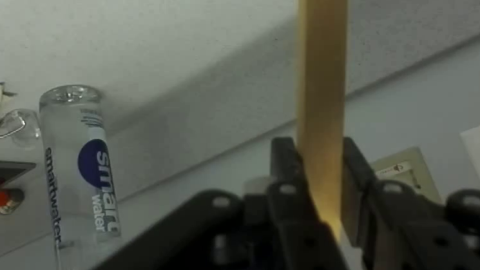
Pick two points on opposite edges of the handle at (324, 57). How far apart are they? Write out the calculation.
Physical span ≈ 1.4 cm
Endpoints: (298, 57), (346, 58)
Apparent span = √((346 − 298)² + (58 − 57)²) = 48 px
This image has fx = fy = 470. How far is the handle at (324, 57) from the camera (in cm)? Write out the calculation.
Distance from the camera = focal length × physical span / apparent span = 470 × 1.4 / 48 = 13.7 cm
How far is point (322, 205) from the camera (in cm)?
15.3
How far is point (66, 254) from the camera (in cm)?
52.8
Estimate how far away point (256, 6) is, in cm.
52.0
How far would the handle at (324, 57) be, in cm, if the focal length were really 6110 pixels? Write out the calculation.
Distance from the camera = focal length × physical span / apparent span = 6110 × 1.4 / 48 = 178.2 cm
